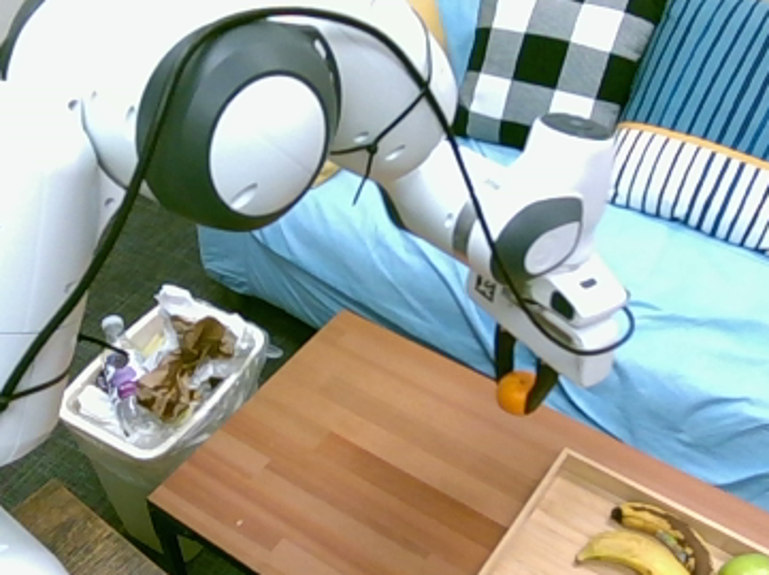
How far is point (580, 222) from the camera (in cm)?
78.5
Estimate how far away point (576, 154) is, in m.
0.771
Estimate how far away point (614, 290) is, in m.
0.859
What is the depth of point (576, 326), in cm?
85.8
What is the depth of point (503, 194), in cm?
76.4
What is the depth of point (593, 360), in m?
0.873
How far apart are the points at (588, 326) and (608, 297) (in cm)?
3.5
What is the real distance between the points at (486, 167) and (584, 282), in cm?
15.9
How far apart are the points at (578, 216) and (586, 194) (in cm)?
3.4
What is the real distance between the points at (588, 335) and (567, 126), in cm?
20.5
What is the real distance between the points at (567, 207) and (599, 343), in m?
0.163
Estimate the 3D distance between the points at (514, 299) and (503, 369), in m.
0.109
